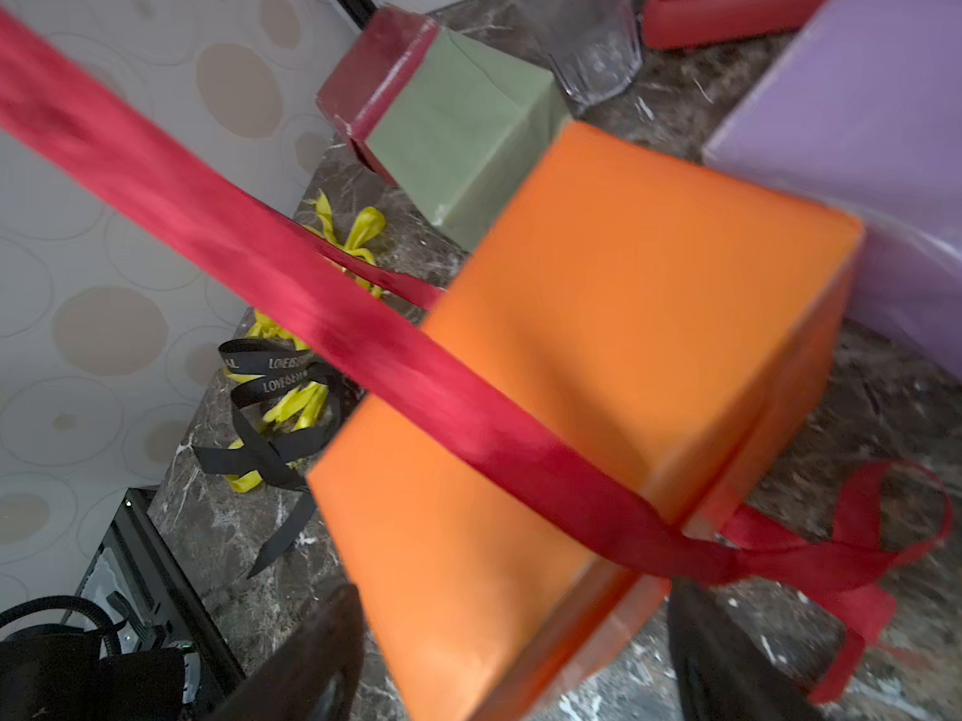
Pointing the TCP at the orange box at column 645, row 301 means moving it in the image up.
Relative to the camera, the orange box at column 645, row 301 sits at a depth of 12.7 cm.
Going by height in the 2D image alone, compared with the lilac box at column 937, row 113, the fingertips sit lower.
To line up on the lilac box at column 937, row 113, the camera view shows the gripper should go up.
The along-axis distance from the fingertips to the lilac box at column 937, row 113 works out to 12.0 cm.
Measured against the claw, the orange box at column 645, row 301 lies right.
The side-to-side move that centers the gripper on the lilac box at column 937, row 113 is 15.8 cm right.
